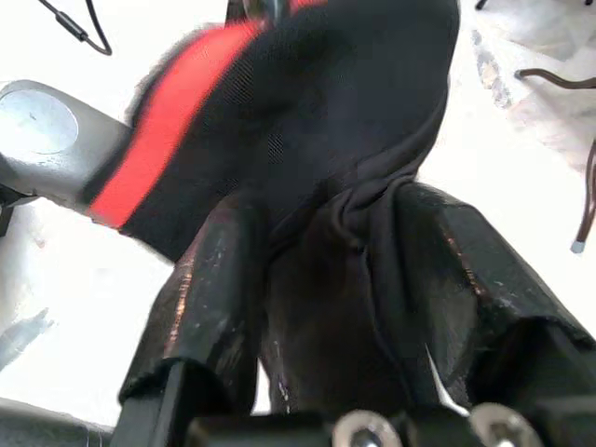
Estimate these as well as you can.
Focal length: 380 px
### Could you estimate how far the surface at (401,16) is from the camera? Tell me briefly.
Looks like 4.0 inches.

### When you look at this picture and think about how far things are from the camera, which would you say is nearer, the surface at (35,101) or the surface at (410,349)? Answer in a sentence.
That's the surface at (410,349).

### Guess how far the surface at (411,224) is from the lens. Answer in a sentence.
The surface at (411,224) sits about 3.3 inches away.

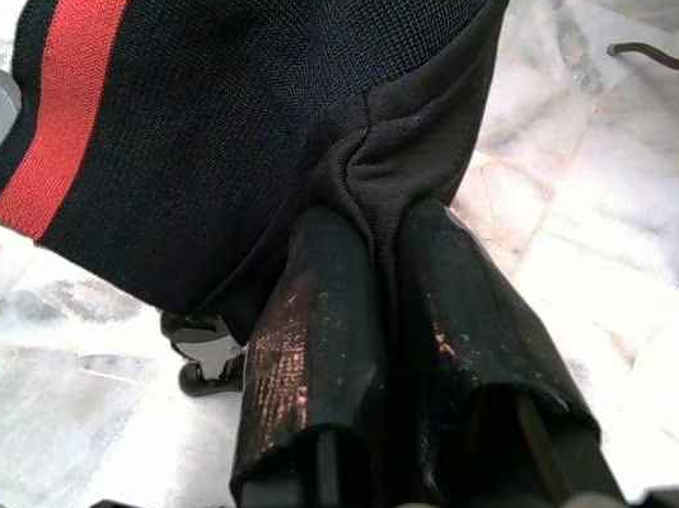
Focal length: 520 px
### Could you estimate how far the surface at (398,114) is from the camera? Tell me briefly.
Looks like 3.5 inches.

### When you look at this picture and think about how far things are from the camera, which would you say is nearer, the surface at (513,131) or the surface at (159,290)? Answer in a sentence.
That's the surface at (159,290).

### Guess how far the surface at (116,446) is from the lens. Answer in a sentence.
The surface at (116,446) sits about 31.5 inches away.

